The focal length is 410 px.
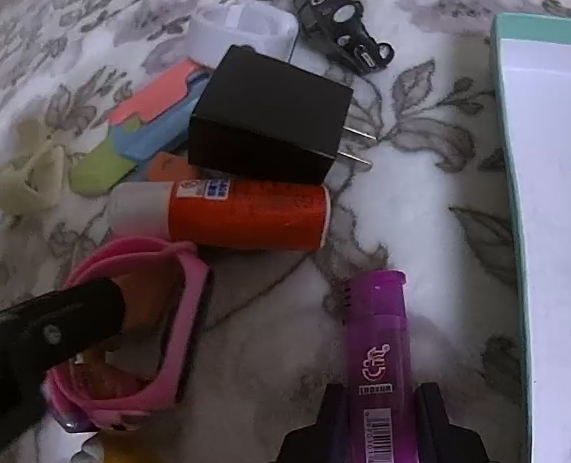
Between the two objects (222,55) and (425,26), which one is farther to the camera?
(425,26)

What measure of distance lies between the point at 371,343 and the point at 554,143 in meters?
0.106

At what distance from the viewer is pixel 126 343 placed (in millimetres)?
155

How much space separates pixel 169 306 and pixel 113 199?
4.2 centimetres

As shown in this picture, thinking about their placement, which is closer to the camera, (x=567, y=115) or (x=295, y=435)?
(x=295, y=435)

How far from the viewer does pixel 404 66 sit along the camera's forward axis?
0.564ft

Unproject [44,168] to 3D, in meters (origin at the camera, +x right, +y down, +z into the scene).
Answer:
(-0.137, -0.039, 0.199)

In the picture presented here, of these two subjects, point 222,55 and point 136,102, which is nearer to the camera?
point 222,55

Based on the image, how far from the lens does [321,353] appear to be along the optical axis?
5.14 inches

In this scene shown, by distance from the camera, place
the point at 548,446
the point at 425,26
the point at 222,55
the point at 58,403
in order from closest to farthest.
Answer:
the point at 548,446
the point at 58,403
the point at 222,55
the point at 425,26

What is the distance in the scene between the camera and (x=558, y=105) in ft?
0.452

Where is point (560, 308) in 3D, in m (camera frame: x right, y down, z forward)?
(0.087, 0.023, 0.108)

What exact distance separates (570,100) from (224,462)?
7.80 inches

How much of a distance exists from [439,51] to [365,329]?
5.34 inches

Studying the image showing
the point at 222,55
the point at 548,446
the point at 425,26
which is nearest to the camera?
the point at 548,446

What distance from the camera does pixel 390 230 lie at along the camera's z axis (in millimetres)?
141

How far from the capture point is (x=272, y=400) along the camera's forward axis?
12.9 centimetres

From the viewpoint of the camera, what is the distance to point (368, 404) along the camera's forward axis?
0.109 meters

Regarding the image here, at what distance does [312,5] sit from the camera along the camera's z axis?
0.170 meters

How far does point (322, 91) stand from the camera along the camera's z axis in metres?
0.144

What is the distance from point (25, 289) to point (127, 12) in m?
0.205

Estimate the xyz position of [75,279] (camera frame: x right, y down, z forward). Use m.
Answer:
(-0.071, 0.013, 0.123)

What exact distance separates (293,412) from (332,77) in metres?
0.143
